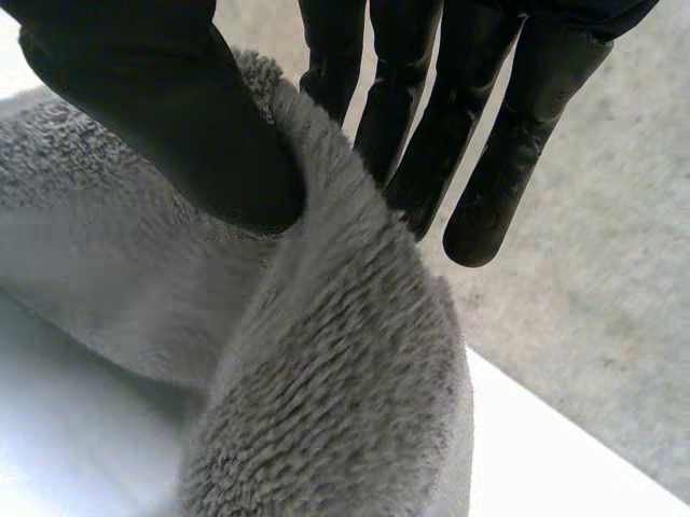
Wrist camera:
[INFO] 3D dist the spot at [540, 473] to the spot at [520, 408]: 11.4 cm
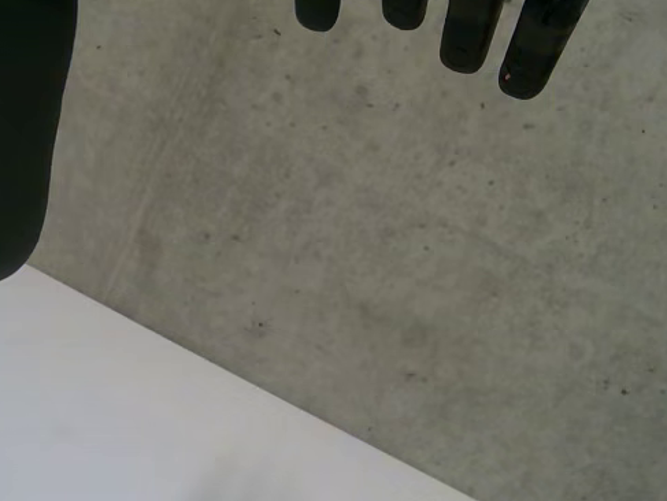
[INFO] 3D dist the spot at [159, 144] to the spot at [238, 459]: 39.6 cm
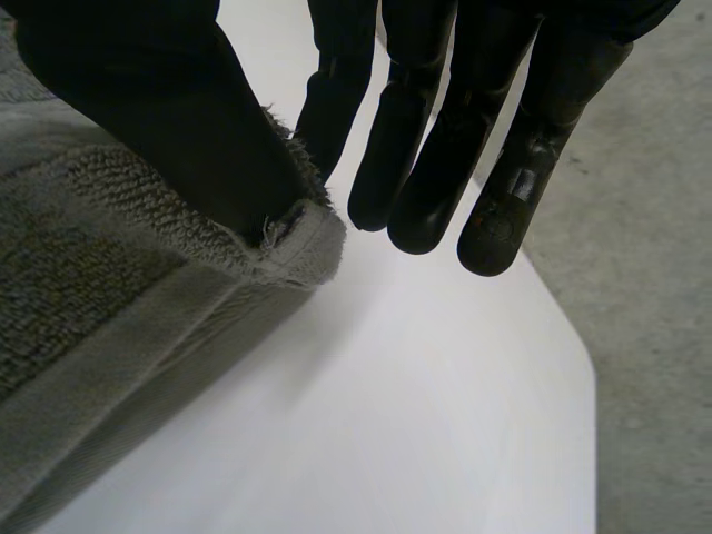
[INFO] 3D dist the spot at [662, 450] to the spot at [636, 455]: 3.3 cm
